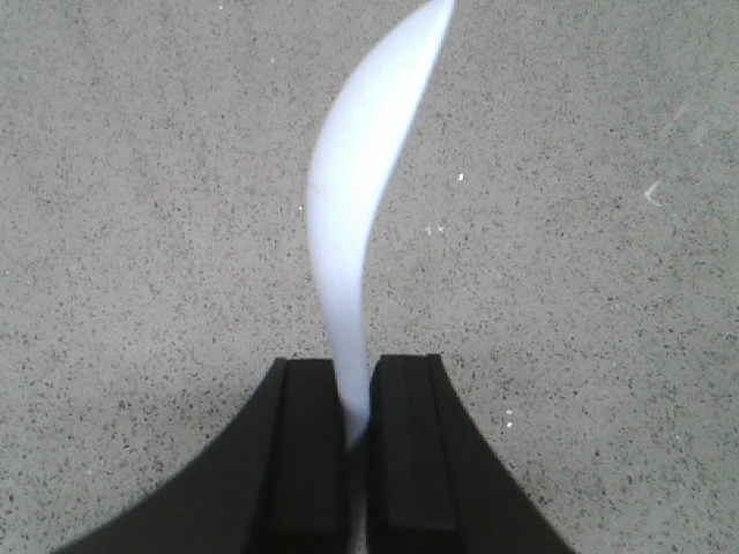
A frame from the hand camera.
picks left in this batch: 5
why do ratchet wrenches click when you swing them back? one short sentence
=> A spring-loaded pawl slips over the gear teeth in that direction.
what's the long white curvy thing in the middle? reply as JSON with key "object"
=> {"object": "spoon-like utensil"}
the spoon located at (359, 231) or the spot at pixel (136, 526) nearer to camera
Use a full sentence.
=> Comparing the spoon located at (359, 231) with the spot at pixel (136, 526), the nearer to the camera is the spot at pixel (136, 526).
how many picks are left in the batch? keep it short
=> 5 picks
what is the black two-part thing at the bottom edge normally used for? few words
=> gripping and holding objects
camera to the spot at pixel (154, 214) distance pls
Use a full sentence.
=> As far as I can tell, the spot at pixel (154, 214) is 380 mm from the camera.
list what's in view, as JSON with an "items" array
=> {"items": ["white curved spoon-like utensil", "black gripper fingers", "grey speckled surface"]}
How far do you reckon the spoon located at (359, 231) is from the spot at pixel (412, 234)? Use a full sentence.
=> Measured in 3D, the distance from the spoon located at (359, 231) to the spot at pixel (412, 234) is 284 mm.
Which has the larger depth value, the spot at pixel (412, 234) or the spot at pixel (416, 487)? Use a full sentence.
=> Looking at the spot at pixel (412, 234) and the spot at pixel (416, 487), the one further back is the spot at pixel (412, 234).
